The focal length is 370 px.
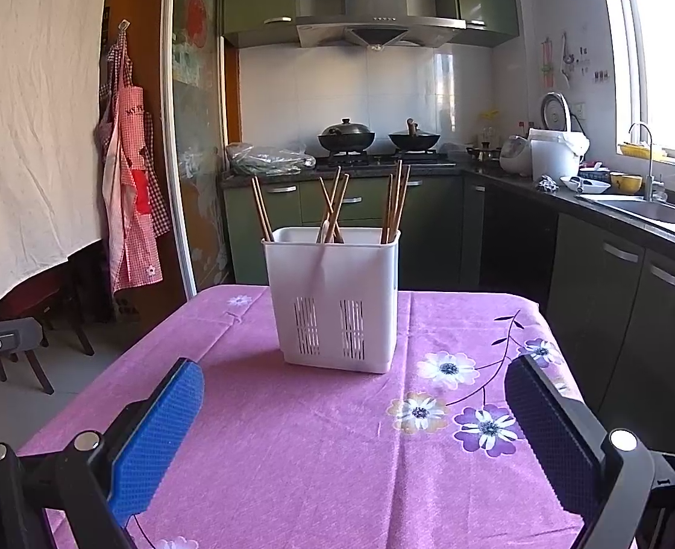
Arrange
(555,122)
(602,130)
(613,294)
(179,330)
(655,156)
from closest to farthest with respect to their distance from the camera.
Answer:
(179,330)
(613,294)
(655,156)
(602,130)
(555,122)

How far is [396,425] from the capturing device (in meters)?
0.344

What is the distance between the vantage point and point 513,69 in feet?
6.263

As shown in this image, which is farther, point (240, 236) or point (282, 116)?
point (282, 116)

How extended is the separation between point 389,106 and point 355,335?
2.202 metres

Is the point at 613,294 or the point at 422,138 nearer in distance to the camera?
the point at 613,294

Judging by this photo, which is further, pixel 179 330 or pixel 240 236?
pixel 240 236

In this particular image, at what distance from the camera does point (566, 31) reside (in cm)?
137.3

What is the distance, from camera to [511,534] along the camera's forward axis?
20.8cm

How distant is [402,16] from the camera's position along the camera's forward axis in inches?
65.03

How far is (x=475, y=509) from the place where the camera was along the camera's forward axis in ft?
0.784

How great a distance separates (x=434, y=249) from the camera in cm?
203.3

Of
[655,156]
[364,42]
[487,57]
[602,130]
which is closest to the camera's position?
[655,156]

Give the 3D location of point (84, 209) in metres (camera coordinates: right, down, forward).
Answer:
(-0.945, -0.233, 1.138)

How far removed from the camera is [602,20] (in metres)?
1.085

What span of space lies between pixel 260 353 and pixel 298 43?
2.276 meters

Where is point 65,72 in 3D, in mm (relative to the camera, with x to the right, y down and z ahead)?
(-972, -696, 899)

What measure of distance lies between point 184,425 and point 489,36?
2.511m

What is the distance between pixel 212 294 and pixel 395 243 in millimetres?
426

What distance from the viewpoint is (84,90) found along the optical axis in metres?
1.041

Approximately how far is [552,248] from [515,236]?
0.281 m

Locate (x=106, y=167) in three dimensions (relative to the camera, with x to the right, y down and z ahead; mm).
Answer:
(-882, -397, 1177)

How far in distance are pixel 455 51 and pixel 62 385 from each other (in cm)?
312.5
